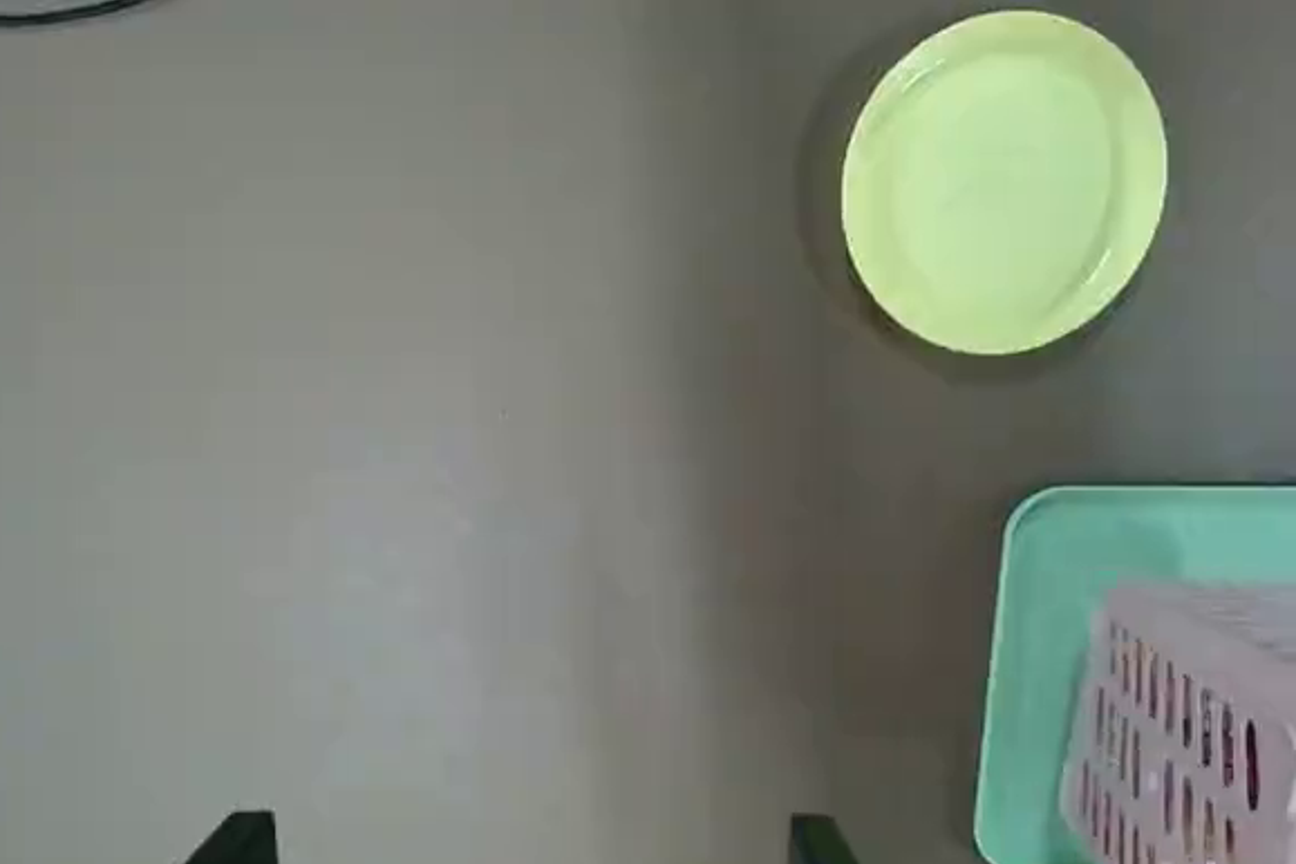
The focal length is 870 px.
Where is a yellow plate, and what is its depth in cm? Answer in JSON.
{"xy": [1006, 164], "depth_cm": 50.4}
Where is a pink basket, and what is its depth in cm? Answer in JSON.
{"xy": [1178, 780], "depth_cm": 40.7}
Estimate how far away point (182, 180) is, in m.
0.514
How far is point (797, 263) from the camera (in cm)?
52.0
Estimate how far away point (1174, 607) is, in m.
0.447
